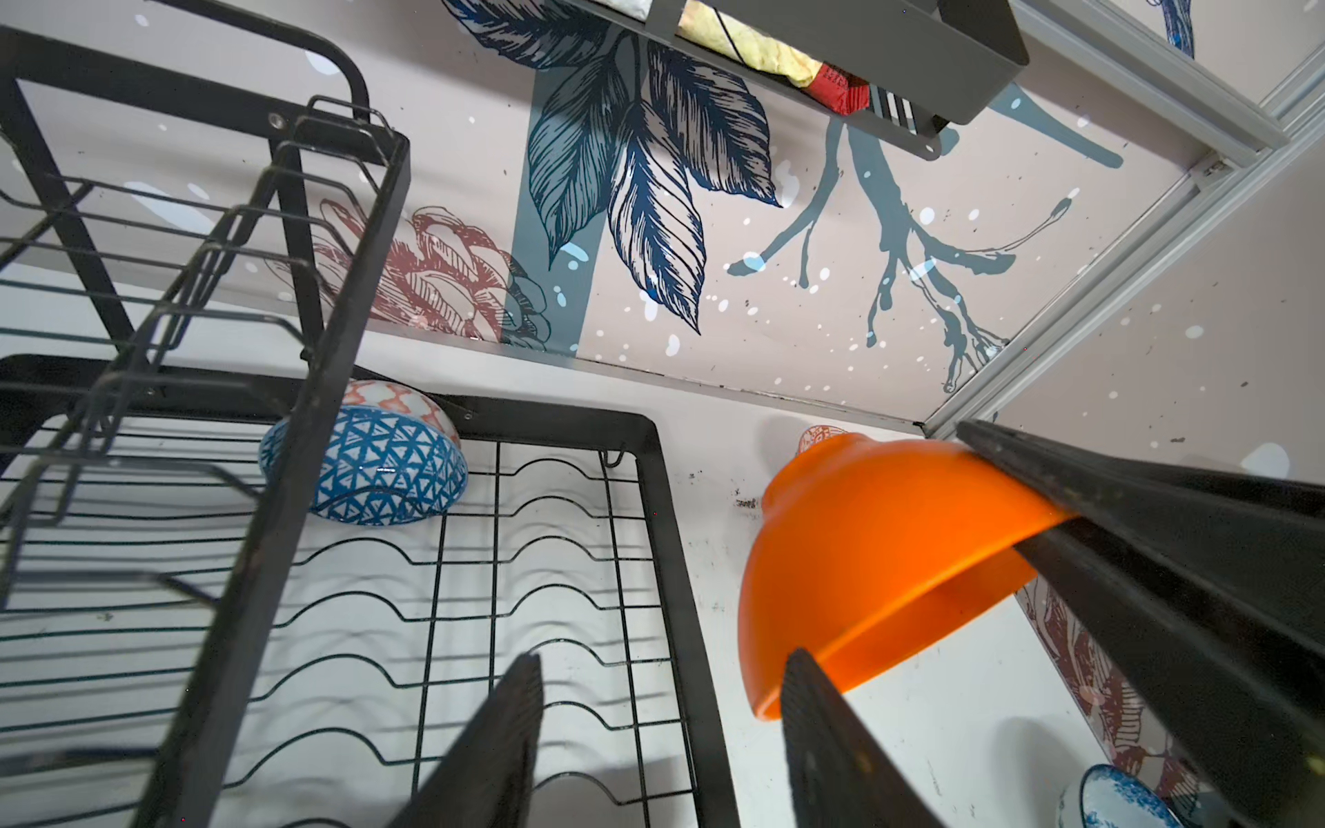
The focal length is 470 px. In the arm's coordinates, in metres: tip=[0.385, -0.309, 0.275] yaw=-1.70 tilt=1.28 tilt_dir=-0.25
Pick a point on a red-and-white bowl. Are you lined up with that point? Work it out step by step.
Red-and-white bowl: at (387, 397)
Spot straight below the gripper: (498, 824)
Gap right in the image ≈ -0.117 m
Gap up in the image ≈ 0.173 m
Image right, in the arm's axes = (cos(yaw), sin(yaw)) = (cos(-1.70), sin(-1.70)) = (-0.129, -0.992)
Image up, in the arm's axes = (-sin(yaw), cos(yaw)) = (0.992, -0.129)
Move = gap right × image right + gap up × image up = -0.117 × (-0.129, -0.992) + 0.173 × (0.992, -0.129) = (0.187, 0.094) m
Goal = tip + move = (0.385, -0.309) + (0.187, 0.094) = (0.572, -0.215) m
Length of the move = √(0.187² + 0.094²) = 0.209 m
Lined up (within 0.02 m)? 0.209 ≥ 0.02, so no
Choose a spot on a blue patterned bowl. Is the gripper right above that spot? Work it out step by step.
Blue patterned bowl: at (373, 466)
Spot straight below the gripper: (498, 824)
Gap right in the image ≈ -0.116 m
Gap up in the image ≈ 0.148 m
Image right, in the arm's axes = (cos(yaw), sin(yaw)) = (cos(-1.70), sin(-1.70)) = (-0.129, -0.992)
Image up, in the arm's axes = (-sin(yaw), cos(yaw)) = (0.992, -0.129)
Move = gap right × image right + gap up × image up = -0.116 × (-0.129, -0.992) + 0.148 × (0.992, -0.129) = (0.162, 0.096) m
Goal = tip + move = (0.385, -0.309) + (0.162, 0.096) = (0.547, -0.213) m
Length of the move = √(0.162² + 0.096²) = 0.188 m
Lined up (within 0.02 m)? 0.188 ≥ 0.02, so no
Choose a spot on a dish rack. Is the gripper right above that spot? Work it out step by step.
Dish rack: at (663, 494)
Spot straight below the gripper: (498, 824)
Gap right in the image ≈ 0.082 m
Gap up in the image ≈ 0.190 m
Image right, in the arm's axes = (cos(yaw), sin(yaw)) = (cos(-1.70), sin(-1.70)) = (-0.129, -0.992)
Image up, in the arm's axes = (-sin(yaw), cos(yaw)) = (0.992, -0.129)
Move = gap right × image right + gap up × image up = 0.082 × (-0.129, -0.992) + 0.190 × (0.992, -0.129) = (0.178, -0.106) m
Goal = tip + move = (0.385, -0.309) + (0.178, -0.106) = (0.563, -0.415) m
Length of the move = √(0.178² + (-0.106)²) = 0.207 m
Lined up (within 0.02 m)? 0.207 ≥ 0.02, so no
